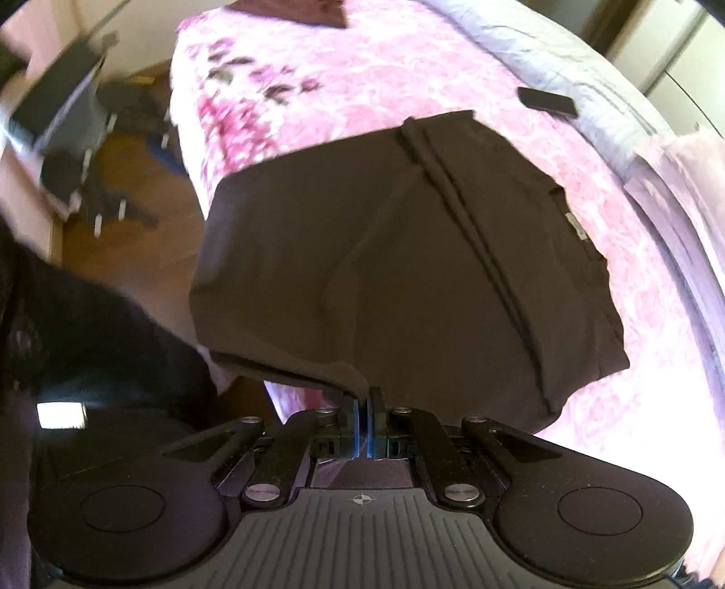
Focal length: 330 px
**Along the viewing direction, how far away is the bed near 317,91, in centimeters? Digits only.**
51.0

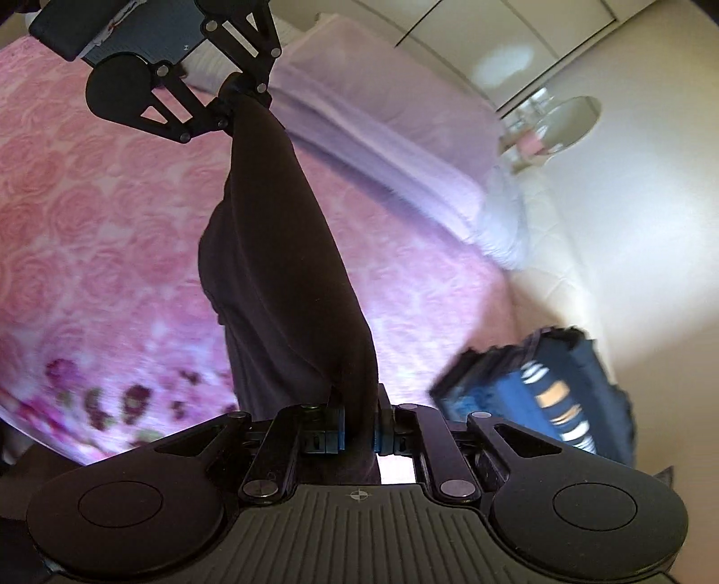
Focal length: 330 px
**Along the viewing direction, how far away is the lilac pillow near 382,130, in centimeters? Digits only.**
81.0

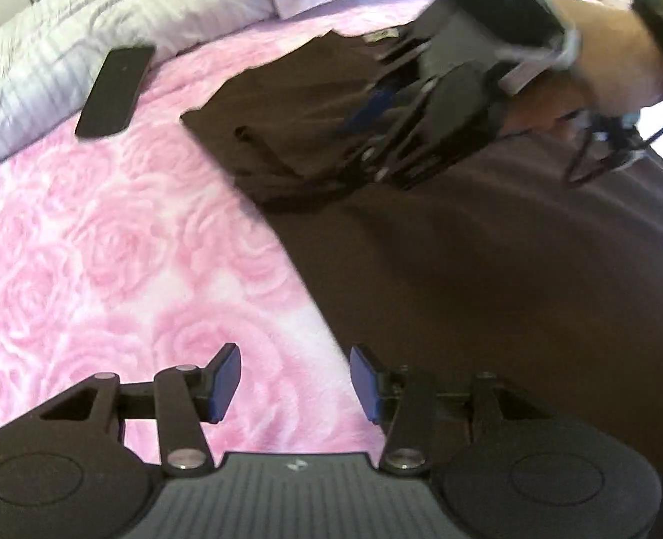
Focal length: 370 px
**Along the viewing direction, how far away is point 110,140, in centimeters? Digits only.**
38.2

